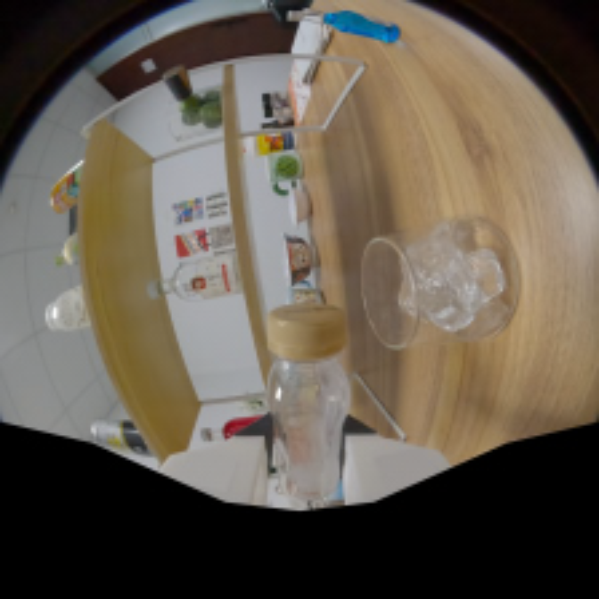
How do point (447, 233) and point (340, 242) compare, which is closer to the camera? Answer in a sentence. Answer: Between point (447, 233) and point (340, 242), the lens is nearest to point (447, 233).
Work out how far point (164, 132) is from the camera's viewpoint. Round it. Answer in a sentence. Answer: By my estimate, point (164, 132) is 155 centimeters from the camera.
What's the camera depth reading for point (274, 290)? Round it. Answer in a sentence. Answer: From the viewpoint of this photo, point (274, 290) is 206 centimeters away.
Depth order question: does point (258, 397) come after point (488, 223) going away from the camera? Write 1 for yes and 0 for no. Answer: 1
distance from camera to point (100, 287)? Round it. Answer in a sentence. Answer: By my estimate, point (100, 287) is 18 centimeters from the camera.
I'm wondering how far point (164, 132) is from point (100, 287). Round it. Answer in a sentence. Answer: The Euclidean distance from point (100, 287) to point (164, 132) measures 247 centimeters.
